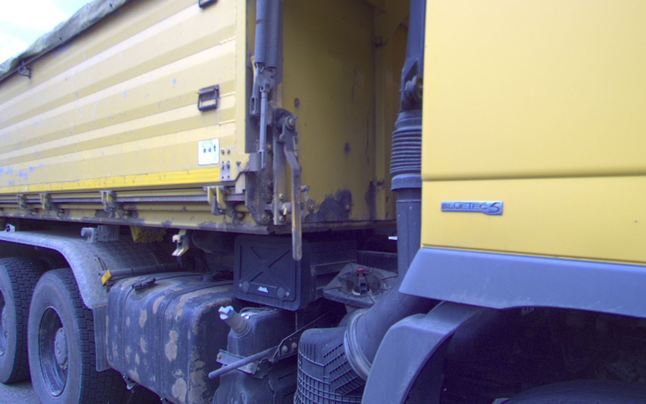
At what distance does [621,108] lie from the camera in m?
1.01

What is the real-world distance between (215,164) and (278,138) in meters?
0.33

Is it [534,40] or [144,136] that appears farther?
[144,136]

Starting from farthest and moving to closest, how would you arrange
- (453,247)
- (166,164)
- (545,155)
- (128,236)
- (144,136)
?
(128,236)
(453,247)
(166,164)
(144,136)
(545,155)

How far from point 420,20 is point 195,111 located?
44.9 inches

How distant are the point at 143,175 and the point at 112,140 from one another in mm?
368

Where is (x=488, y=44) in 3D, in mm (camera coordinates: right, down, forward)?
(488, -452, 1309)

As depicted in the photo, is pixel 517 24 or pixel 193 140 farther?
pixel 193 140

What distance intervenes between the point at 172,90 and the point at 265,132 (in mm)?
359

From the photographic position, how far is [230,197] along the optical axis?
1.67m

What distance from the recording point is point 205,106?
202 centimetres

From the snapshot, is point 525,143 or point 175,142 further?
point 175,142

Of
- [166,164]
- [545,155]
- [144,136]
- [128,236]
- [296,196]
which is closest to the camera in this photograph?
[545,155]

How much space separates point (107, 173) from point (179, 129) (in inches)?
20.1

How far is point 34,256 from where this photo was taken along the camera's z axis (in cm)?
409

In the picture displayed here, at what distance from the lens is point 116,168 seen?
2.13 metres

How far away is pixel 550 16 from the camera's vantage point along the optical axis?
116 cm

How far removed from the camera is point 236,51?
1.50m

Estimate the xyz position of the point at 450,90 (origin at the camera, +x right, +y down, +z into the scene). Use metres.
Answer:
(0.80, -0.68, 2.80)

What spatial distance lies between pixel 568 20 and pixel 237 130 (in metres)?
1.08

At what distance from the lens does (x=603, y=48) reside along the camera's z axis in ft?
3.50

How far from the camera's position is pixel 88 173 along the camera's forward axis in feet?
8.06

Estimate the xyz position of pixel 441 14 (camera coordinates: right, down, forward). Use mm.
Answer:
(341, -528, 1286)
